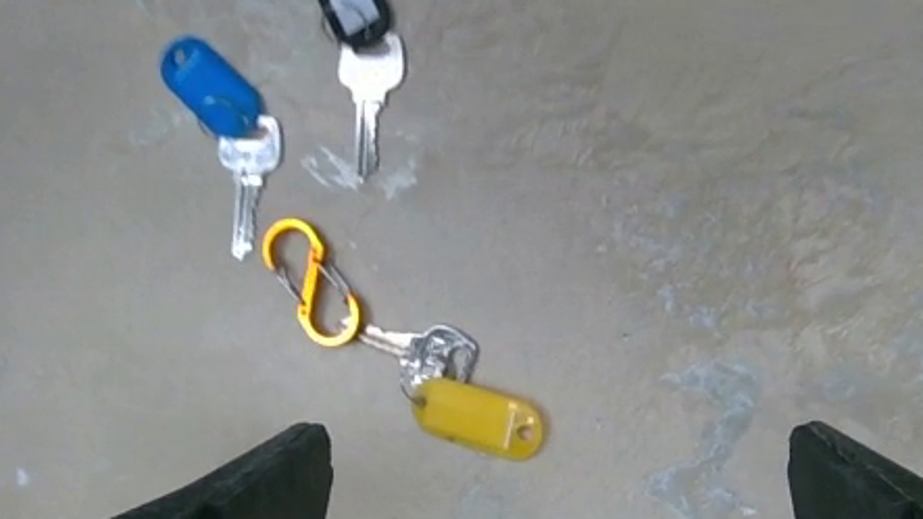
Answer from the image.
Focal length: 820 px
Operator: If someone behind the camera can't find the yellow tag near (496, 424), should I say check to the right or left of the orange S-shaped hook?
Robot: right
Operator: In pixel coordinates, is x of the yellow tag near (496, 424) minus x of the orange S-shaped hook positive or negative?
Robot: positive
